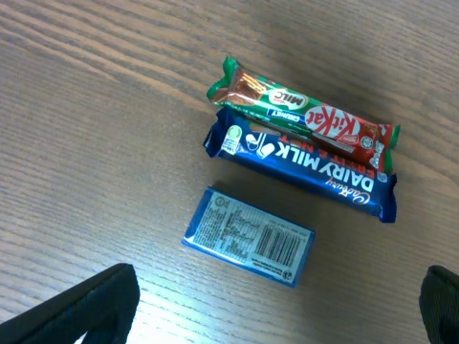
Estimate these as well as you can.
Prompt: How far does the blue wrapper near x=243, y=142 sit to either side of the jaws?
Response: 2.2cm left.

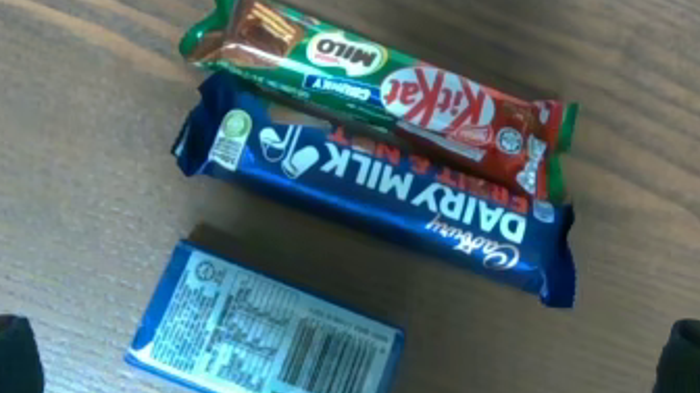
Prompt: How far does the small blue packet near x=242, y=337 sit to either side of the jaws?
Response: 2.9cm left.

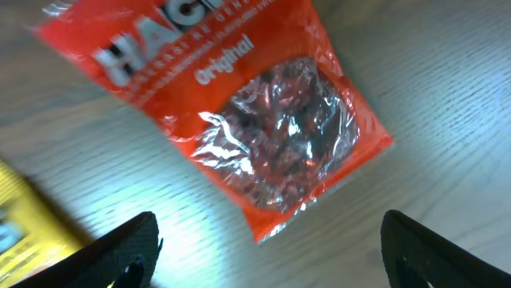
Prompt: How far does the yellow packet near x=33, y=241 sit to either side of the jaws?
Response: 12.3cm left.

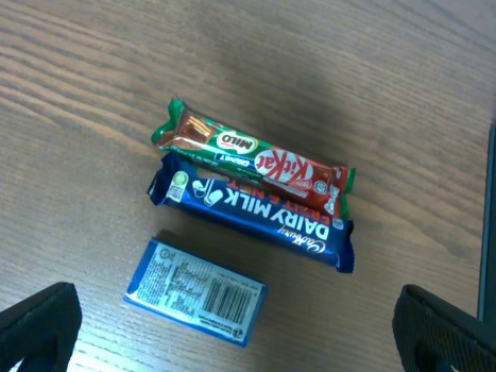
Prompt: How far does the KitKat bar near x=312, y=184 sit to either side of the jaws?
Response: 5.3cm right.

